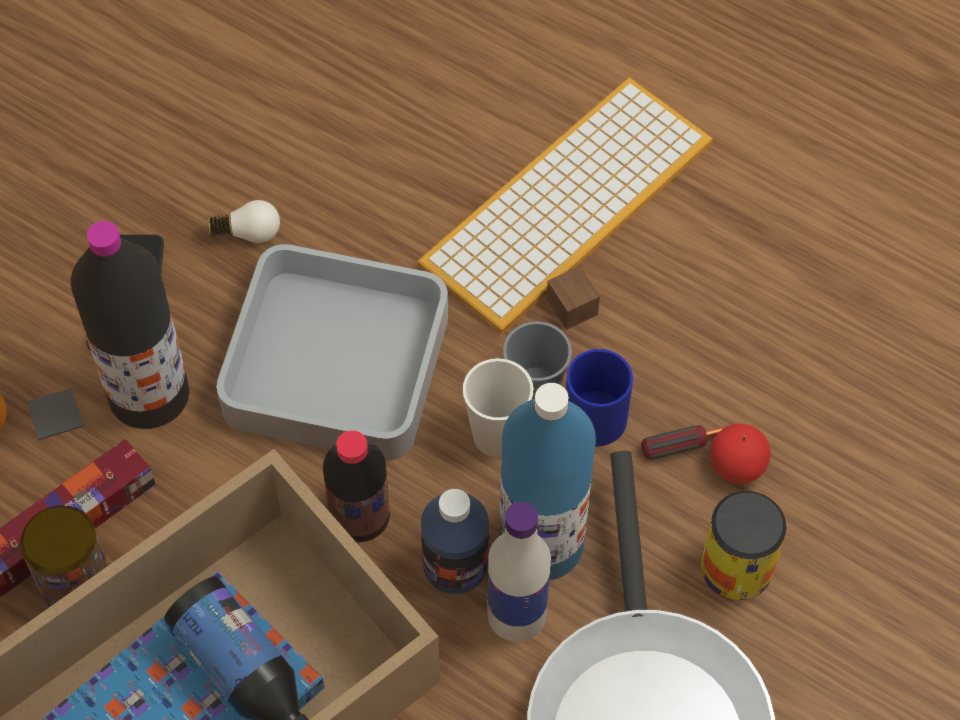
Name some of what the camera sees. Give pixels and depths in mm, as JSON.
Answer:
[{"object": "bin", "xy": [333, 350], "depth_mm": 2194}, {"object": "block", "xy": [573, 297], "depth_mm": 2186}]

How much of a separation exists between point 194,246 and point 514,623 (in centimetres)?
59.7

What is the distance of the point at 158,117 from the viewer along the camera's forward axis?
235.5 centimetres

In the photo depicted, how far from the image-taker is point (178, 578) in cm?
203.4

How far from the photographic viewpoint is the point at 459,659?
6.619 feet

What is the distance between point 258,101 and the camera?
93.19 inches

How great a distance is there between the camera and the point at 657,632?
2007mm

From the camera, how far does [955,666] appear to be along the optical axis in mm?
2015

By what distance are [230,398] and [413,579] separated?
29.1cm

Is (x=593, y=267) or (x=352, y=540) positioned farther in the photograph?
(x=593, y=267)

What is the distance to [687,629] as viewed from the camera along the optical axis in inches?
78.61

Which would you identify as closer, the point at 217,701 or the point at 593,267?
the point at 217,701

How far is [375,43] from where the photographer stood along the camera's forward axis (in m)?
2.41

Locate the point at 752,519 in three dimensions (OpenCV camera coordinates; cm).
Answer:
(26.8, 15.7, 197.5)

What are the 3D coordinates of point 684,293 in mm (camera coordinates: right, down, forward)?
(228, -74, 2235)

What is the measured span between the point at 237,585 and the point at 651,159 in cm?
68.9

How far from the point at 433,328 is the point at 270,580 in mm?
323

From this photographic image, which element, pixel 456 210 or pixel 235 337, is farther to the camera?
pixel 456 210
